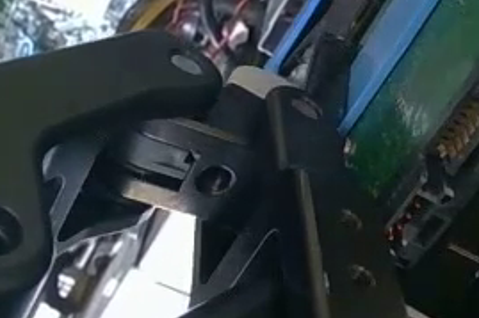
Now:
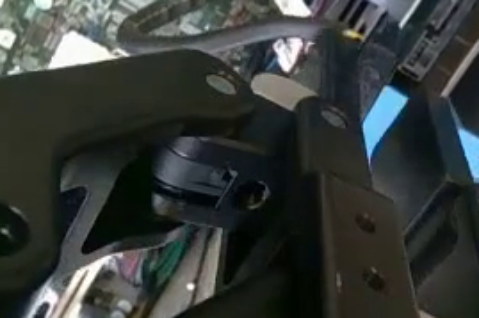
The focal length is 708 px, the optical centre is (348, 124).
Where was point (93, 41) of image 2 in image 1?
out of view
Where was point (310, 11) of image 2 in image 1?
out of view
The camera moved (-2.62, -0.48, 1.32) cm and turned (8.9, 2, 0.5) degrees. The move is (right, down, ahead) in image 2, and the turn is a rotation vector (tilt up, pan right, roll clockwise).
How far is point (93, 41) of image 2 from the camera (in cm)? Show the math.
Match in image 1: out of view, so can't triangulate
Depth by eye ≈ 33.8 cm
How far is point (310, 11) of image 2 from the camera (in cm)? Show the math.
Match in image 1: out of view, so can't triangulate
Depth by eye ≈ 27.8 cm
